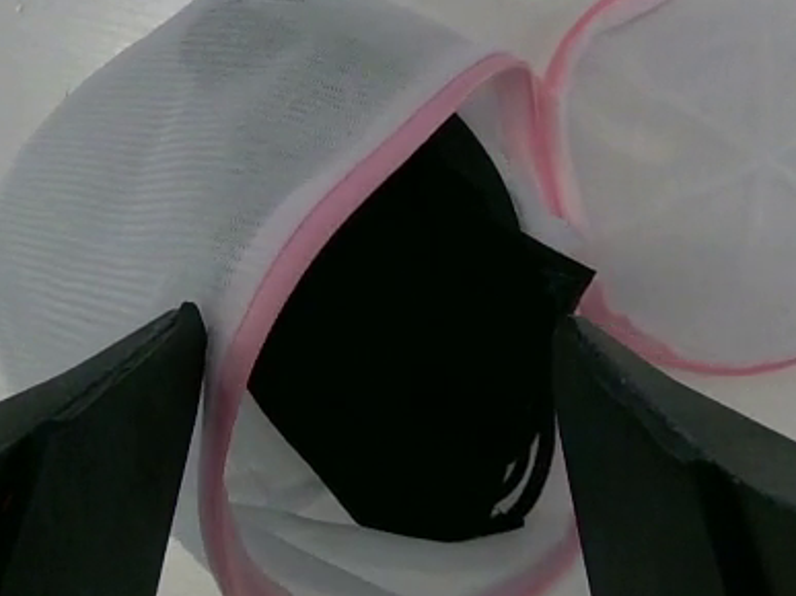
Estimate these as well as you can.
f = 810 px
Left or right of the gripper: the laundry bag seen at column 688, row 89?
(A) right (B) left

A

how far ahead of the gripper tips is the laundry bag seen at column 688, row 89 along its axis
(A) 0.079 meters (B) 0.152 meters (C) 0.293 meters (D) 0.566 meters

B

